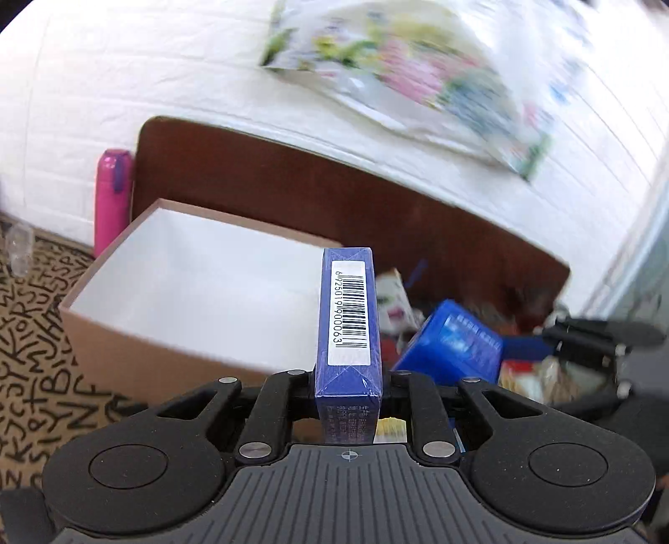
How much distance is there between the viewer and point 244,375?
243 mm

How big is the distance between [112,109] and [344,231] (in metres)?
0.444

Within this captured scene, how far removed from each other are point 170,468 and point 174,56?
0.505 m

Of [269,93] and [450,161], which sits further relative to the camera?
[450,161]

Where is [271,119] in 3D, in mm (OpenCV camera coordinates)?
(-109, -237, 394)

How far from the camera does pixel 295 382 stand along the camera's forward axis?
0.097 m

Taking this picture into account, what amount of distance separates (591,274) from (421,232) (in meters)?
0.520

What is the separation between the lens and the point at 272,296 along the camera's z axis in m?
0.500

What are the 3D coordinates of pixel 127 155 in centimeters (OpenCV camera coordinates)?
(-33.4, -19.6, 36.0)

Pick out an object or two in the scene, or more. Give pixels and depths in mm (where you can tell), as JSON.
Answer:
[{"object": "brown board", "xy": [376, 209], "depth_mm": 460}, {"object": "slim blue pack", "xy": [349, 322]}]

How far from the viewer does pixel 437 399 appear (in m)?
0.082

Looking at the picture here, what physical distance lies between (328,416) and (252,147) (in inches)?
15.98

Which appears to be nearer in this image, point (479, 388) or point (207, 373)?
point (479, 388)

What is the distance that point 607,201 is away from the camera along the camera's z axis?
0.508 m

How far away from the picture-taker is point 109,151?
0.340 metres

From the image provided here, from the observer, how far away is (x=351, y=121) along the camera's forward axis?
1.343 ft

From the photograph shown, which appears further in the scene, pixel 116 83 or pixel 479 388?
pixel 116 83

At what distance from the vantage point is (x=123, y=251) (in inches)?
13.15
